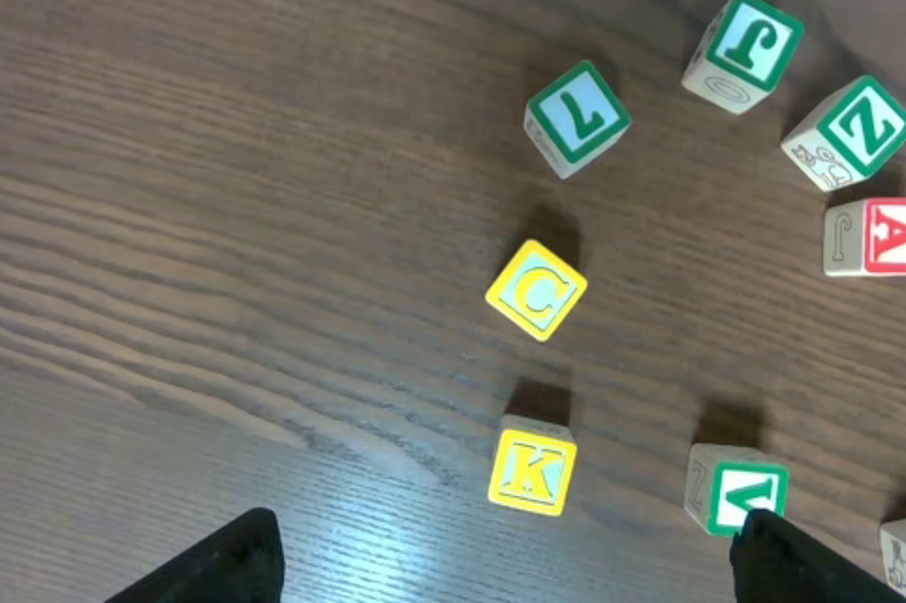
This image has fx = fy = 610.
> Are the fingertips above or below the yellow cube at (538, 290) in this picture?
below
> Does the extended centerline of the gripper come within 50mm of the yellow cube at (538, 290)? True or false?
true
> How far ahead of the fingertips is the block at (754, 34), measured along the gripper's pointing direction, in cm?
roughly 19.0cm
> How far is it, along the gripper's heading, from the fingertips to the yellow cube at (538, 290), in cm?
roughly 14.9cm
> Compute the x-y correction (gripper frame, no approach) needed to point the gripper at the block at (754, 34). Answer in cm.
right 9.7cm / up 7.1cm
